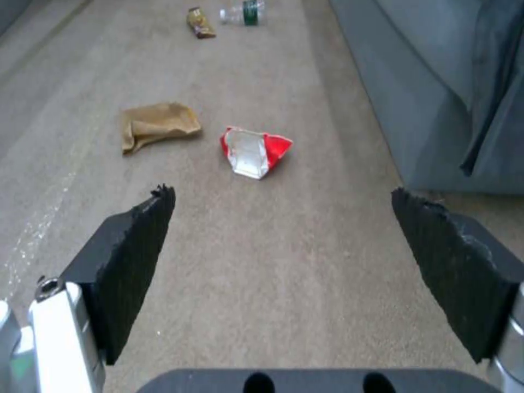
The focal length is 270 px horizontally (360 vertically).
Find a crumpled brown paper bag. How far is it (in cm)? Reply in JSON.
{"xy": [156, 125], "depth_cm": 60.2}
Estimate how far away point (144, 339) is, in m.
0.378
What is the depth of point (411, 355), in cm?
37.2
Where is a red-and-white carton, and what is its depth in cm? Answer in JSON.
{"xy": [254, 150], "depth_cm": 54.7}
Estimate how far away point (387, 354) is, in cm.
37.2
